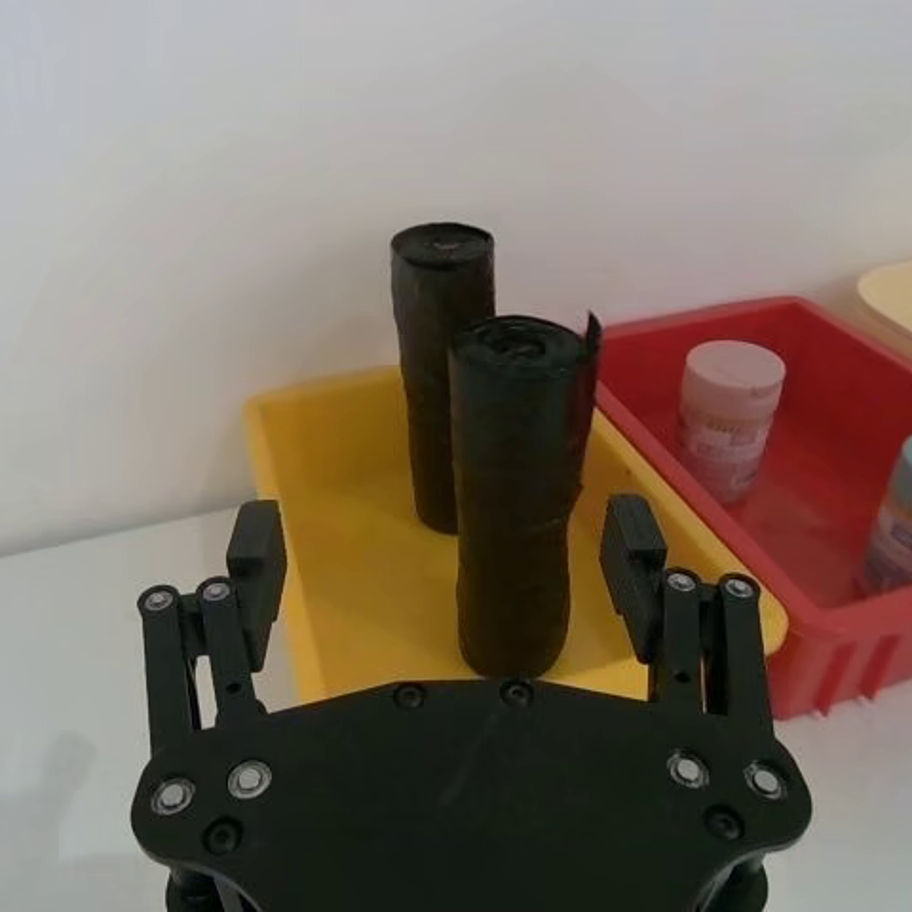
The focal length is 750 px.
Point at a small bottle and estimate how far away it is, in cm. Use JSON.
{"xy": [734, 379], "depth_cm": 40.1}
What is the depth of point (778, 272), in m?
0.489
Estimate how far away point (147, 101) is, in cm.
31.1
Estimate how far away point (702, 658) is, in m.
0.141
